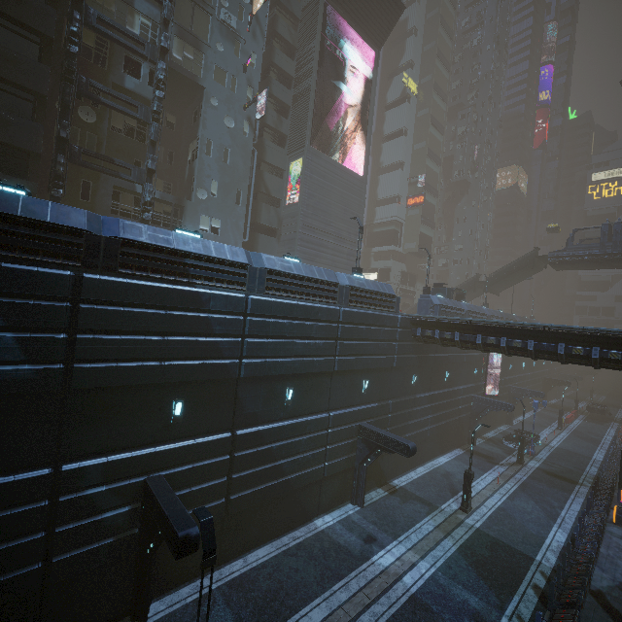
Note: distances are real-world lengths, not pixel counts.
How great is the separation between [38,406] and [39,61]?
17.9 metres

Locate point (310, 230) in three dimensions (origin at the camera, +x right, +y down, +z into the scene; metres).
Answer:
(-0.05, -7.84, 30.39)

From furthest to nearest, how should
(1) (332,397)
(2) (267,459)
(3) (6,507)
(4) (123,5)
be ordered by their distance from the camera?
(4) (123,5), (1) (332,397), (2) (267,459), (3) (6,507)

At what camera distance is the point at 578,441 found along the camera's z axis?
35.4m

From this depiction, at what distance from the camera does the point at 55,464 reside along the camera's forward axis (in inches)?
385

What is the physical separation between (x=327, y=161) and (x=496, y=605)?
33.5 metres

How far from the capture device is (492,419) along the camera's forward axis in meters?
36.5

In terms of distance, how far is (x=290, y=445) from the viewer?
15.7m

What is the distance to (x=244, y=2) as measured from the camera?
2588 centimetres

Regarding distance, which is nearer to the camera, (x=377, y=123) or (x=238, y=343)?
(x=238, y=343)

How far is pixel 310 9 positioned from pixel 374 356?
34.5m

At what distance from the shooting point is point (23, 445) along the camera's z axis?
9.10m

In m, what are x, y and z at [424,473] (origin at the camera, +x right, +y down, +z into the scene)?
(8.75, 12.59, 24.05)

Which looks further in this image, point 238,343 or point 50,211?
point 238,343

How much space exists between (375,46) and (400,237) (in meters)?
28.4

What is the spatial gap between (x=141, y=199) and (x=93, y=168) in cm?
288

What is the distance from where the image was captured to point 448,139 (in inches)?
2756

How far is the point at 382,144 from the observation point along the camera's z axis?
5806 cm

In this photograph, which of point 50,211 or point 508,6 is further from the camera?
point 508,6

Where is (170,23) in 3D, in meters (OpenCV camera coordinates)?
(-10.10, -20.65, 22.36)

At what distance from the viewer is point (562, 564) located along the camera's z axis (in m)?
14.8

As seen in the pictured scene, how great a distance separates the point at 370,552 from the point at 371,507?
3.74 meters

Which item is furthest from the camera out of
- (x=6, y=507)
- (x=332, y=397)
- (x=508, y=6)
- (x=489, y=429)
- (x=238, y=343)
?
(x=508, y=6)
